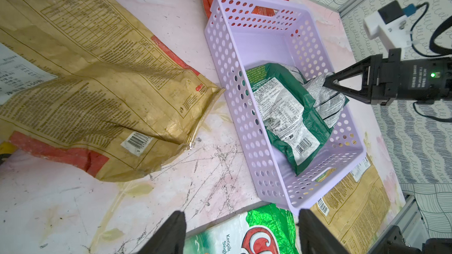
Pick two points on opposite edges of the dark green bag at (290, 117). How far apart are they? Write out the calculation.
Physical size ≈ 20.5 cm
Edges: (261, 65), (313, 158)
Size in the image = √((313 − 261)² + (158 − 65)²) = 107 px
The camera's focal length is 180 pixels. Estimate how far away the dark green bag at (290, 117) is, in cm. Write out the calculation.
Distance = focal length × physical size ÷ size in the image = 180 × 20.5 ÷ 107 = 34.5 cm
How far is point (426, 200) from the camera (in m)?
0.603
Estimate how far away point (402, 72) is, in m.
0.262
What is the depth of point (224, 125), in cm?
31.0
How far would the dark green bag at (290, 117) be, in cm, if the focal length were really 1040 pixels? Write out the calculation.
Distance = focal length × physical size ÷ size in the image = 1040 × 20.5 ÷ 107 = 199.3 cm
